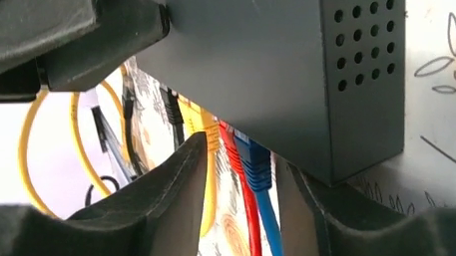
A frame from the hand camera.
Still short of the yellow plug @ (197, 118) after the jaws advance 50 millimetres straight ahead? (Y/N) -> N.
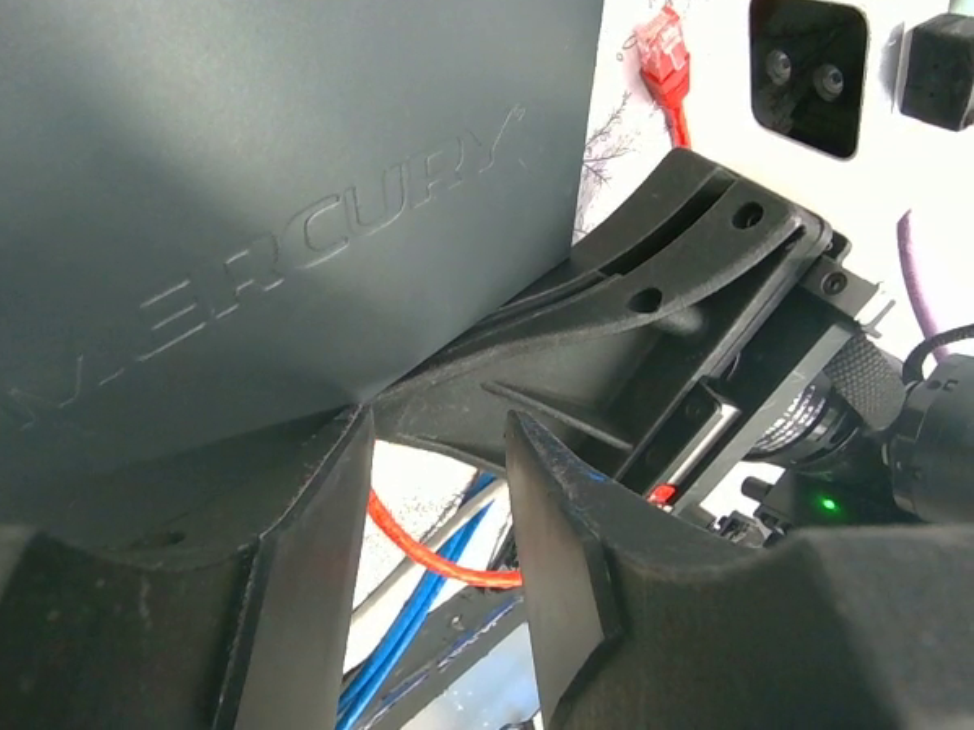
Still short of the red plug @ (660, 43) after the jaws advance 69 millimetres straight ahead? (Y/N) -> Y.
